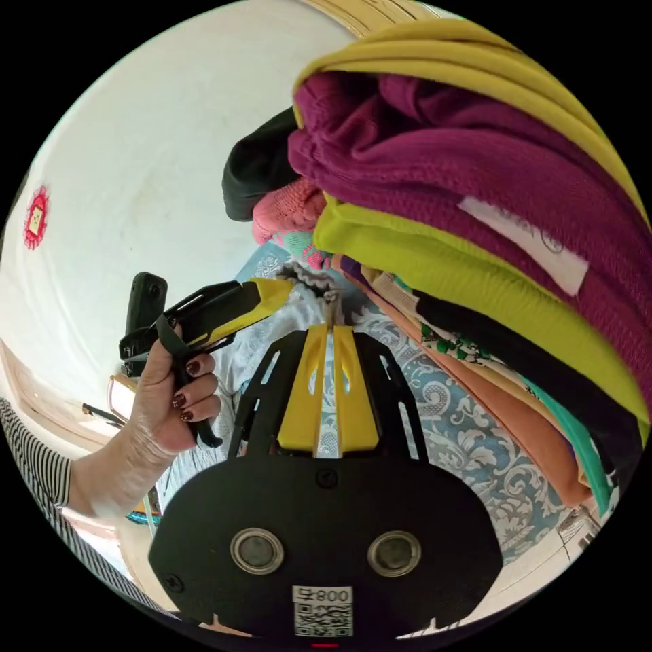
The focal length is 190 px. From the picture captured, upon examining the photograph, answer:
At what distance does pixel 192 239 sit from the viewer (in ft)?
2.896

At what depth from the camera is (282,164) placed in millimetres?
325

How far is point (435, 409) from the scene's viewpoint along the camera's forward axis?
323 mm

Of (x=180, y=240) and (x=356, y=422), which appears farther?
(x=180, y=240)

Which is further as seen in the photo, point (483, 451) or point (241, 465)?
point (483, 451)

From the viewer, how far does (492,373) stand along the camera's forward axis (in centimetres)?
20.9

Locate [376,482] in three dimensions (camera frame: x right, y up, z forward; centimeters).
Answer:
(1.4, -4.3, 4.4)

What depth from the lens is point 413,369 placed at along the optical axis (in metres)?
0.376

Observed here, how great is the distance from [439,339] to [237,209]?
649 millimetres

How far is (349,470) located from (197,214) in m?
1.264

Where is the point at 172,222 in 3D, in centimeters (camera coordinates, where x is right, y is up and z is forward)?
(-87.7, 61.5, 75.4)

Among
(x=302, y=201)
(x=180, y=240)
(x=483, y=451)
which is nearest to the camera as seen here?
(x=483, y=451)

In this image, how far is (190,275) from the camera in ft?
3.353

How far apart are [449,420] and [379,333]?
0.243 m

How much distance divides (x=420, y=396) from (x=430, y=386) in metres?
0.028

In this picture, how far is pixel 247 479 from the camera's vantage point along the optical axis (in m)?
0.043

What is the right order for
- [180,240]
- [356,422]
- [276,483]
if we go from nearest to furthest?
[276,483] < [356,422] < [180,240]

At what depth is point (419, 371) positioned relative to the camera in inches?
14.49

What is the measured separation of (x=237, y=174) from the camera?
30.2cm

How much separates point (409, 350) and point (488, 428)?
9.10 inches

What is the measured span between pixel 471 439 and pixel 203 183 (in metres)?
1.417

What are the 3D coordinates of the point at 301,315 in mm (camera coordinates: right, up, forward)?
(-86, 52, 589)

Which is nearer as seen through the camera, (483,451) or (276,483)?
(276,483)
